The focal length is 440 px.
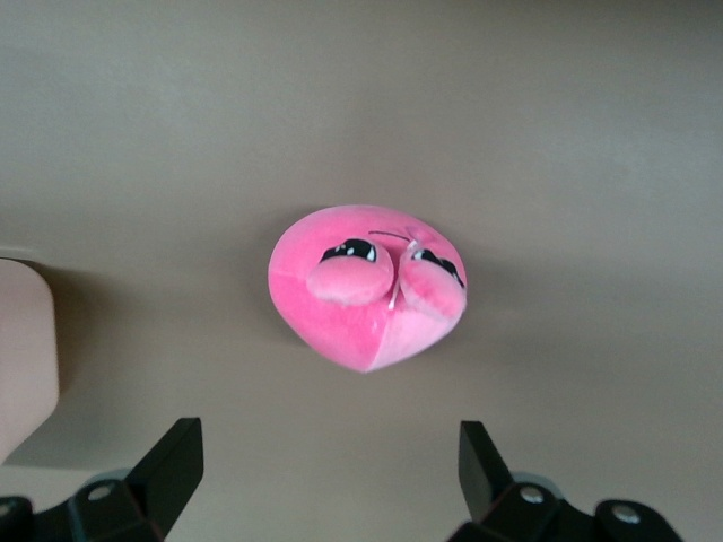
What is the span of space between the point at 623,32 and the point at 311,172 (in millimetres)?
336

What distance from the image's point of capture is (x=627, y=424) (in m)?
0.523

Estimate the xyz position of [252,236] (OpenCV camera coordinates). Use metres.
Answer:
(-0.119, -0.038, 0.464)

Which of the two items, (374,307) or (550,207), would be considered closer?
(374,307)

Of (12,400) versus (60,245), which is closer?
(12,400)

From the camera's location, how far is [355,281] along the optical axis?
28.2cm

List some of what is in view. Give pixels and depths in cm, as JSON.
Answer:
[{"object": "box", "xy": [23, 350], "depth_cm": 41.4}, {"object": "toy", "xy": [367, 288], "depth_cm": 28.1}]

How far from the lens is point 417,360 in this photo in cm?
50.0

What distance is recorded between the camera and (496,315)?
1.604 feet

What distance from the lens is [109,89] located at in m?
0.428

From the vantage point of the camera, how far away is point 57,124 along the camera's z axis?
1.426ft

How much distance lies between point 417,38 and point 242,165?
214 millimetres

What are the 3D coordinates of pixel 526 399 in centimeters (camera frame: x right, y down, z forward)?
(19.2, 14.9, 51.3)

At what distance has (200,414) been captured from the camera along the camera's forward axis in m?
0.512

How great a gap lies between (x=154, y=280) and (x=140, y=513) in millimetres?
408

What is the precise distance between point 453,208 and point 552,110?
0.456ft

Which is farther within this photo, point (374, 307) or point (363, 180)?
point (363, 180)

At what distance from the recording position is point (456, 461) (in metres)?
0.531
